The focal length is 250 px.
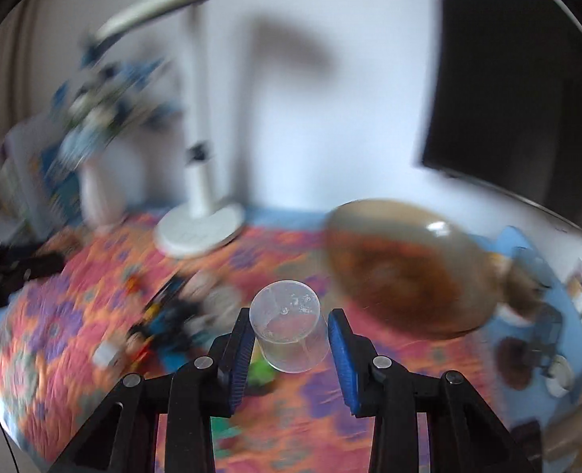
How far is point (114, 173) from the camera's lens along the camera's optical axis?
1.603 ft

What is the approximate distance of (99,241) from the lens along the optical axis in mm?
376

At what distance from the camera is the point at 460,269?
0.33 metres

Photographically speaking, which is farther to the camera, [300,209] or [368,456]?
[300,209]

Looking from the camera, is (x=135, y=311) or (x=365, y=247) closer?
(x=135, y=311)

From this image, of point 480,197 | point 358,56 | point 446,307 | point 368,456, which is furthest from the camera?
point 480,197

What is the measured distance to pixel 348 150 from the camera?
434 millimetres

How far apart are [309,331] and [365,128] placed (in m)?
0.40

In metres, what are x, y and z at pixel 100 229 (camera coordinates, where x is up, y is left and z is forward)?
(0.021, 0.392, 0.398)

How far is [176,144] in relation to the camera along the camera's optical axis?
17.68 inches

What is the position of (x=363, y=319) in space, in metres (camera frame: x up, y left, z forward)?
(-0.102, -0.090, 0.284)

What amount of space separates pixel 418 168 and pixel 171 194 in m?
0.54

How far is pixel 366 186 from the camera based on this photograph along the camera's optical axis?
0.47 metres

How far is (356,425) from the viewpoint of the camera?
0.576ft

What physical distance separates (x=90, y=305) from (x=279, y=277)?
29.0cm

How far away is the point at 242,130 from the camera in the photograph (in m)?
0.43

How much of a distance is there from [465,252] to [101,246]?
64.2 centimetres

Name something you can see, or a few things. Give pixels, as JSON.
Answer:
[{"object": "dark screen", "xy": [526, 89]}, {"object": "clear plastic cup", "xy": [289, 325]}, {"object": "brown glass bowl", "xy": [402, 265]}]
